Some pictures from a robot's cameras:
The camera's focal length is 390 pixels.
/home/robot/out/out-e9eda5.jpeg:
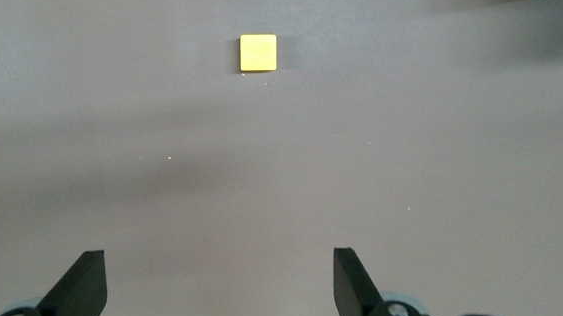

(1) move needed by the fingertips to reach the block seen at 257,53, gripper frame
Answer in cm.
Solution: right 3.1, up 10.2 and forward 39.0
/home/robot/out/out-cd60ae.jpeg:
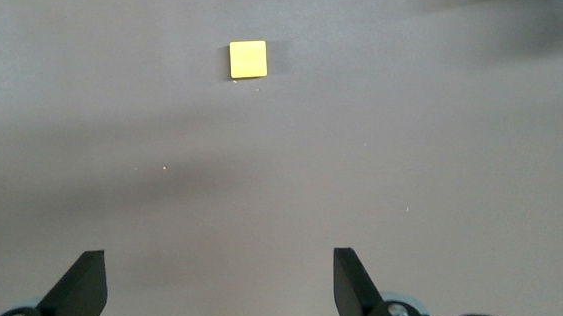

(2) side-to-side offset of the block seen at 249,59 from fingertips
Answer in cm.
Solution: right 2.0
